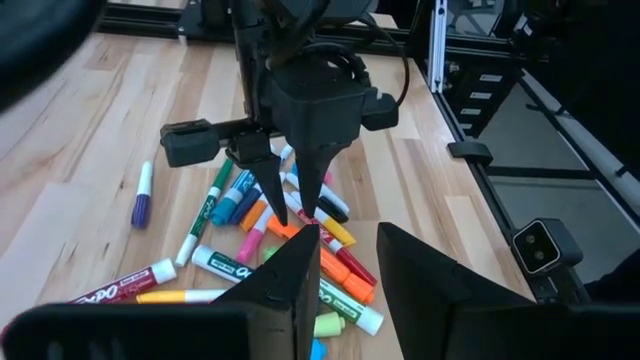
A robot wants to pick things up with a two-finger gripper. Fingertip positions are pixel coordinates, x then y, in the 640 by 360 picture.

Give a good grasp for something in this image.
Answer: [[207, 285], [231, 250]]

